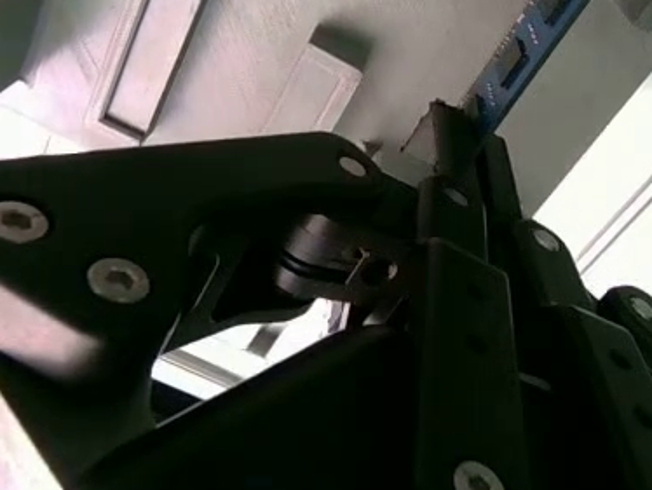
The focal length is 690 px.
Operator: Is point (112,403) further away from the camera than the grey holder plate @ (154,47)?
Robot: no
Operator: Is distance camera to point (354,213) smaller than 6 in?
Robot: yes
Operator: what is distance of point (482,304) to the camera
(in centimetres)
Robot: 9.3 cm
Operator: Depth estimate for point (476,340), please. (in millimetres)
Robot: 86 mm
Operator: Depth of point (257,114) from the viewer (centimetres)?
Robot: 21.5 cm
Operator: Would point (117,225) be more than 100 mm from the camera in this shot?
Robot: no
